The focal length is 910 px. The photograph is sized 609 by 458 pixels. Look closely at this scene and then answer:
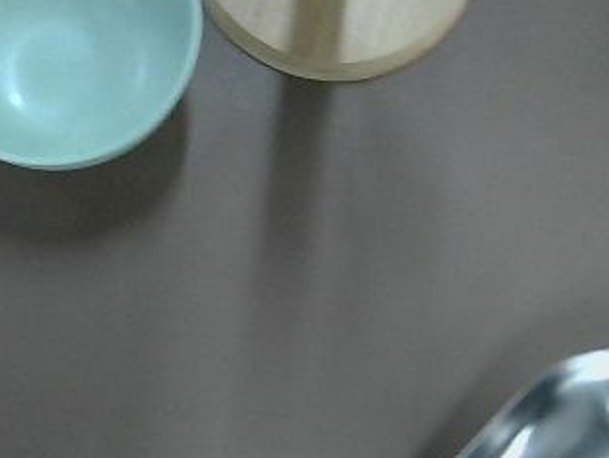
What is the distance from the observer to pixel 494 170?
1.524 feet

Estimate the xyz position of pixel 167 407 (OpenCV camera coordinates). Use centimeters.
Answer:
(-6.5, 8.5, 42.2)

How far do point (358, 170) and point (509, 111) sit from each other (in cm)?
8.2

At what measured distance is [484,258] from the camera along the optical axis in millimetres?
454

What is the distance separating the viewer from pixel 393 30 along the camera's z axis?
18.43 inches

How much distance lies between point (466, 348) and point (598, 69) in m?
0.159

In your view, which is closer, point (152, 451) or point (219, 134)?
point (152, 451)

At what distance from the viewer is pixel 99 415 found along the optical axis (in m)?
0.419

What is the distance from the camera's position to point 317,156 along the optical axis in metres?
0.458

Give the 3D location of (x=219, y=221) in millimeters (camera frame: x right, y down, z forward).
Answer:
(-42, -4, 445)

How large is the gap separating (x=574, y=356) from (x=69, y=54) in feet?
0.939

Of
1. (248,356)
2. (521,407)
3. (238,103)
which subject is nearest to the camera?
(521,407)

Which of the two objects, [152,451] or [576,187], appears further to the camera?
[576,187]

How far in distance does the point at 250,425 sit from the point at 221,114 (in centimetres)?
15.4

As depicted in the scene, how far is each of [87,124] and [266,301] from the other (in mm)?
122

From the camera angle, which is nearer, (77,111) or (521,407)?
(521,407)

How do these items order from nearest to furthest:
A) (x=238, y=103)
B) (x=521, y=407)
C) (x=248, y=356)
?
(x=521, y=407), (x=248, y=356), (x=238, y=103)

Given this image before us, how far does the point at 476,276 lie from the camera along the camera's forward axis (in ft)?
1.480

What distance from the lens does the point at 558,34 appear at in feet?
1.590

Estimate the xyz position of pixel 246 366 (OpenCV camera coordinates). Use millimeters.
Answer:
(-28, 66, 430)

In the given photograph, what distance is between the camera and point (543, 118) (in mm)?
473

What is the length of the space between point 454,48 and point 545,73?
0.155ft

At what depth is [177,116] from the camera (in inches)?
17.93
